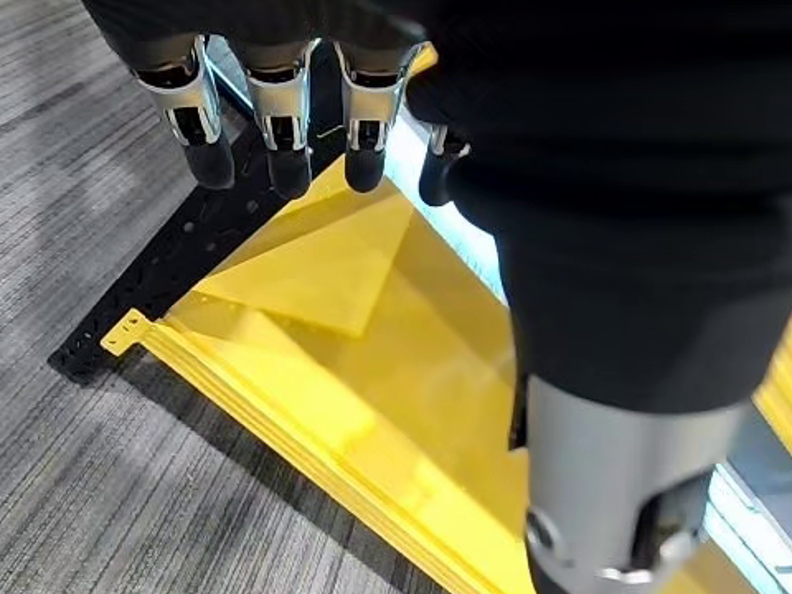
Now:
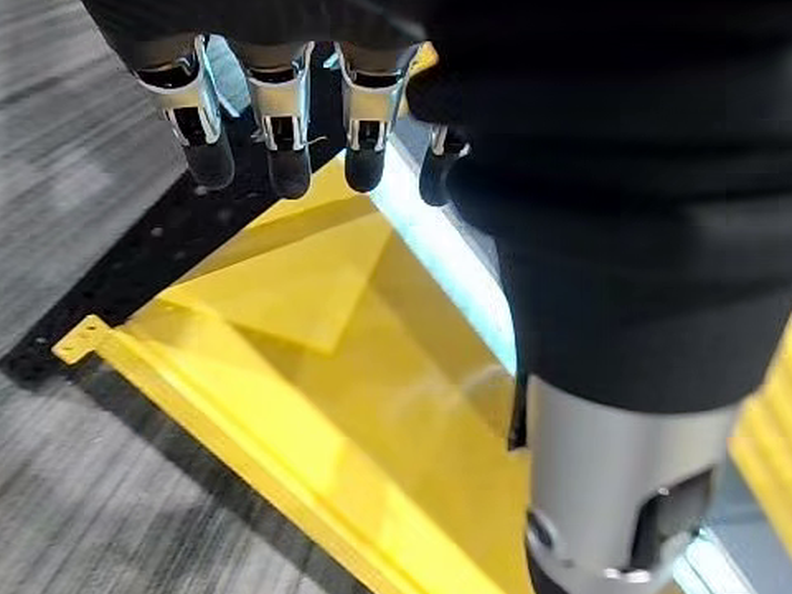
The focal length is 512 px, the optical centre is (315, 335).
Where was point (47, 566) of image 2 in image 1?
[106, 546]
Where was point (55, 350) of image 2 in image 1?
[102, 344]
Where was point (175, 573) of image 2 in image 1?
[225, 549]
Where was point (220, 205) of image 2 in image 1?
[247, 197]
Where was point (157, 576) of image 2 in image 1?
[208, 552]
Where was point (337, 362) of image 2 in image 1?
[368, 345]
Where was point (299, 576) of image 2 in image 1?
[342, 552]
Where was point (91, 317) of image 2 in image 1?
[133, 311]
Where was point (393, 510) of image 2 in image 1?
[430, 484]
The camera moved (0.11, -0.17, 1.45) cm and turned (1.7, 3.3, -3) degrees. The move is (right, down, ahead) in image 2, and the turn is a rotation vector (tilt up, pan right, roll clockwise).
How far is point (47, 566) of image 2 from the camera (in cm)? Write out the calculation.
Same point in image 1: (106, 546)
Lens distortion: small
With the camera's turn undone = (106, 546) rotated by (-1.7, -3.3, 3) degrees = (56, 557)
Disparity in x = 56 - 47 = 9 px, too small to triangulate
Estimated depth ~ 48.2 cm
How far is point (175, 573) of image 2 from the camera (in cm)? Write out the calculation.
Same point in image 1: (225, 549)
Lens distortion: small
With the camera's turn undone = (225, 549) rotated by (-1.7, -3.3, 3) degrees = (181, 564)
Disparity in y = 564 - 573 = -9 px, too small to triangulate
Estimated depth ~ 55.7 cm
